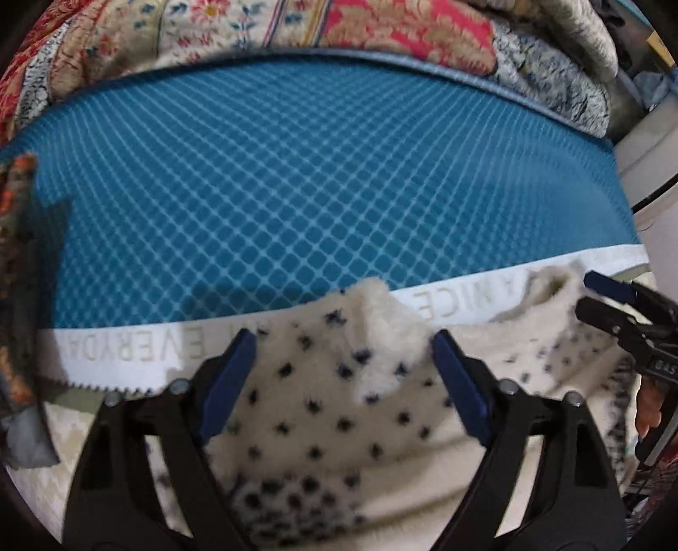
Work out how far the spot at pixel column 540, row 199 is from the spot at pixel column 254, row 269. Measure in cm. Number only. 24.2
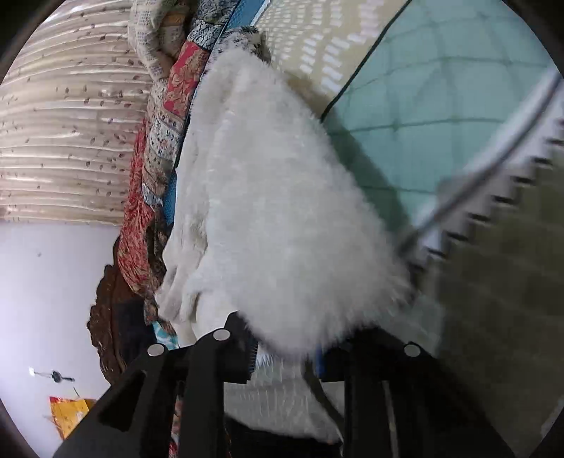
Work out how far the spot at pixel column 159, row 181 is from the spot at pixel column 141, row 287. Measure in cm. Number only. 72.8
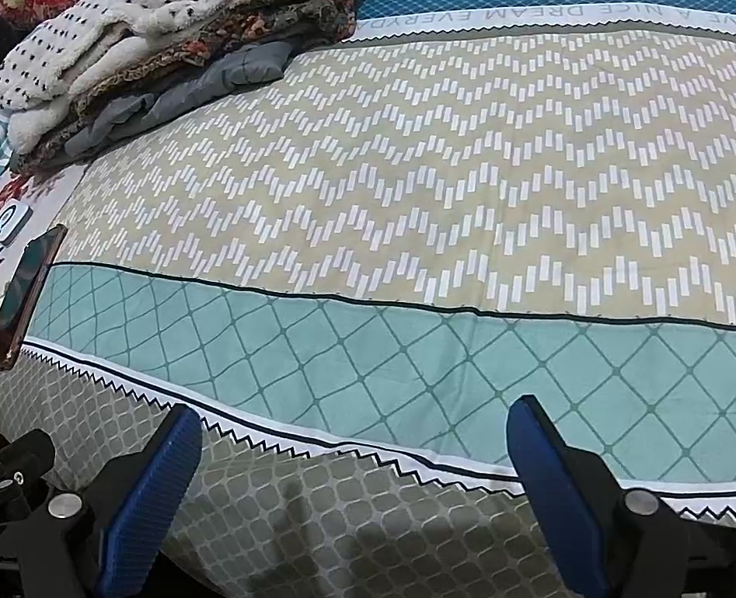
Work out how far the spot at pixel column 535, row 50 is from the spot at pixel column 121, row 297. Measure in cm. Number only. 37.0
